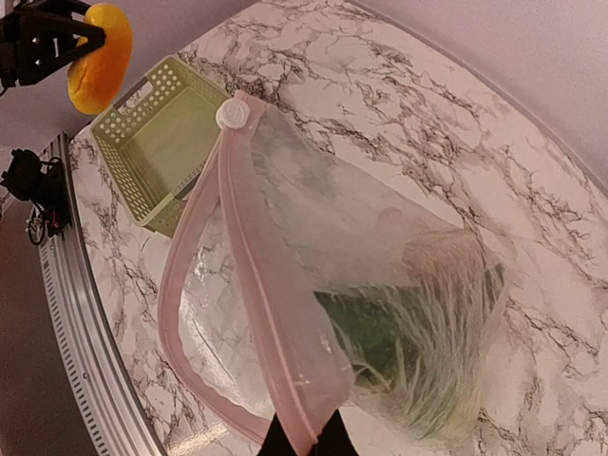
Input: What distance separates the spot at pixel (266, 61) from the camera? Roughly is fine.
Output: The spot at pixel (266, 61) lies at roughly 559 mm from the camera.
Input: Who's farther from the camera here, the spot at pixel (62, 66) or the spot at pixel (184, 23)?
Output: Between the spot at pixel (62, 66) and the spot at pixel (184, 23), the greater distance from the camera belongs to the spot at pixel (184, 23).
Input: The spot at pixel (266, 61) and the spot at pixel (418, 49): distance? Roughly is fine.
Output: The direct distance between the spot at pixel (266, 61) and the spot at pixel (418, 49) works out to 278 mm.
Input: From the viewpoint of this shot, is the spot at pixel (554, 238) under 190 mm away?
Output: no
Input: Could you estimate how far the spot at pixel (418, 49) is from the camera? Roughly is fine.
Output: The scene depth at the spot at pixel (418, 49) is 487 mm.
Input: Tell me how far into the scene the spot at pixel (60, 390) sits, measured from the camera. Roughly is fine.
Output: In this image, the depth of the spot at pixel (60, 390) is roughly 415 mm.
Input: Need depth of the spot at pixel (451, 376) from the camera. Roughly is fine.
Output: The spot at pixel (451, 376) appears at a camera distance of 300 mm.
